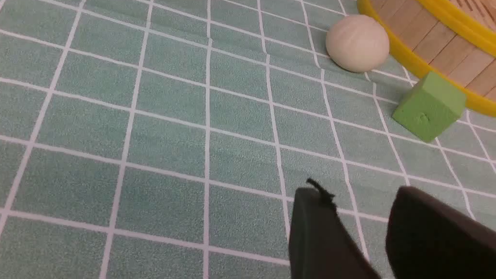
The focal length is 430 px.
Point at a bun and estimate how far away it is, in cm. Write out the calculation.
Pixel: (357, 42)
Edge pixels: (342, 19), (373, 68)
Apparent size = √((373 − 342)² + (68 − 19)²) = 58 px
Real size ≈ 4.7 cm
Depth = focal length × real size ÷ apparent size = 430 × 4.7 ÷ 58 = 34.8 cm
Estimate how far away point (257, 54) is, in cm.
33.3
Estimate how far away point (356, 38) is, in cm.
34.7
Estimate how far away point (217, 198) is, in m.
0.233
